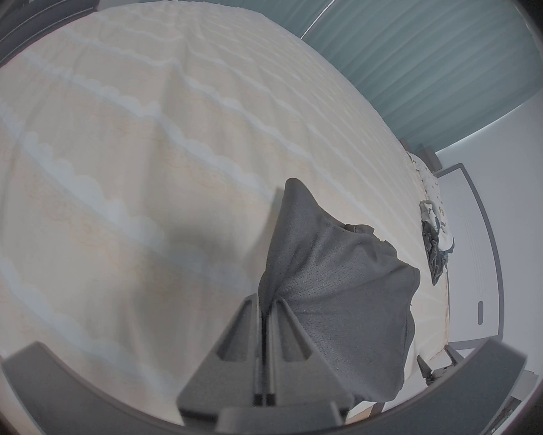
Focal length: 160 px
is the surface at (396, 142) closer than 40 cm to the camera no
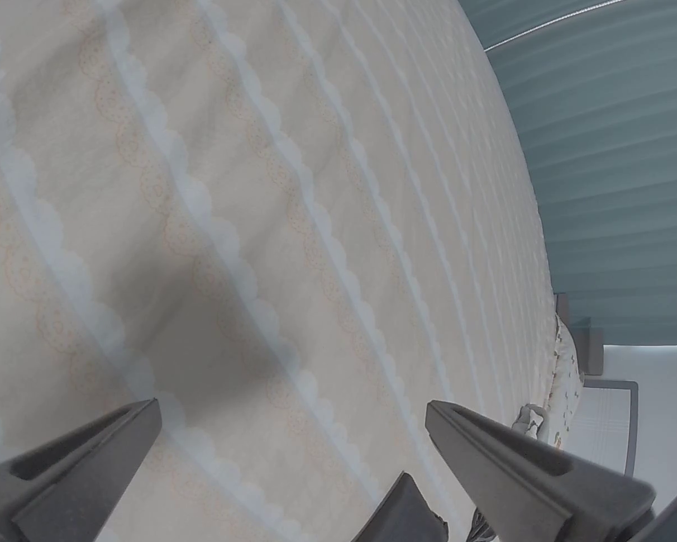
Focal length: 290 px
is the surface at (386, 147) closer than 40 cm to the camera yes
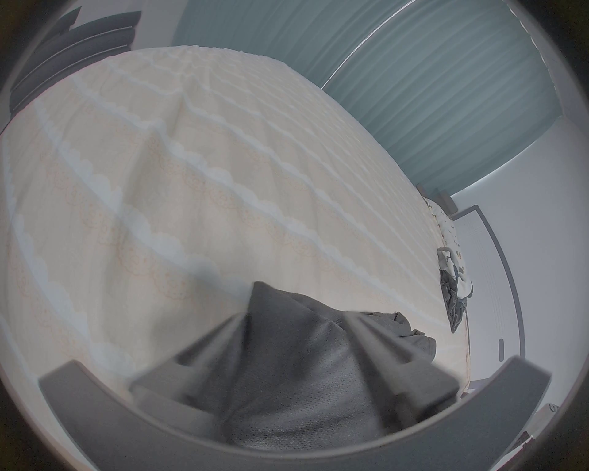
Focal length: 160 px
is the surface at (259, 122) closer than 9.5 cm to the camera no
